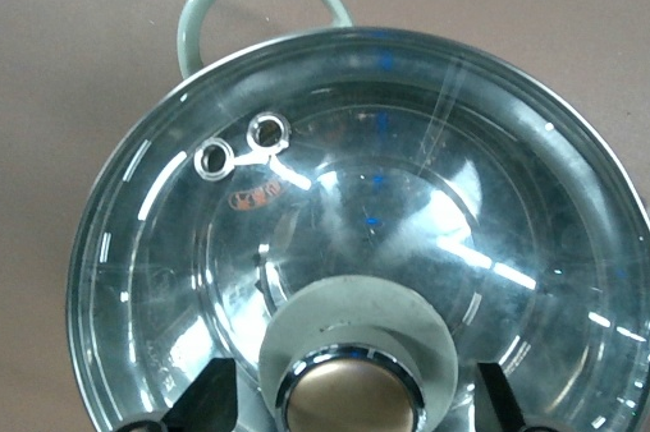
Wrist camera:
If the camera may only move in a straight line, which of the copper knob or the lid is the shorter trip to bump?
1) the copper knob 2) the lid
1) the copper knob
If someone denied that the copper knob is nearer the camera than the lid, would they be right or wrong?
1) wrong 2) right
1) wrong
